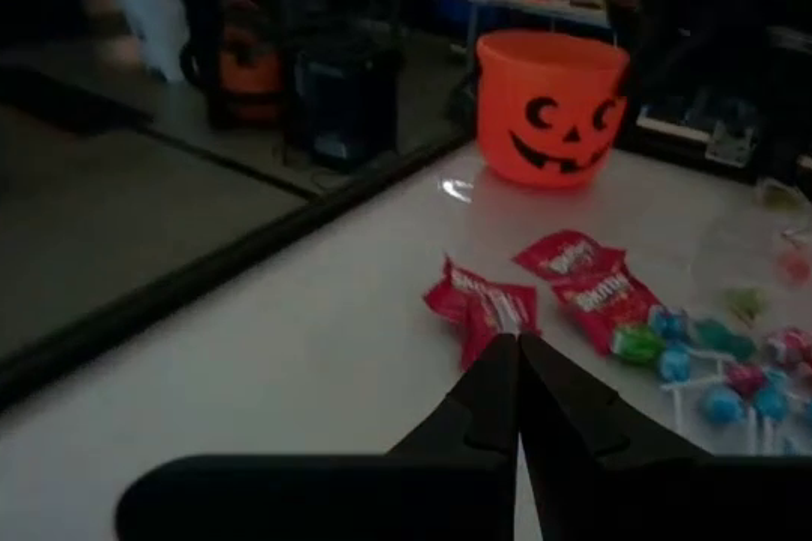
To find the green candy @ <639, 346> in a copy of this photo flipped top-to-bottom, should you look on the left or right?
Right.
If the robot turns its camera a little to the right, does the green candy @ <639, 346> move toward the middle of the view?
Yes.
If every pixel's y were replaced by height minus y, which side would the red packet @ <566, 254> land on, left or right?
Right.
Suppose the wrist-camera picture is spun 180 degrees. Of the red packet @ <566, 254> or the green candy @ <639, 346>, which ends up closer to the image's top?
The green candy.
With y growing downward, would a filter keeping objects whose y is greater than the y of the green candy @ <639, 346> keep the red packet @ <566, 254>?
No.
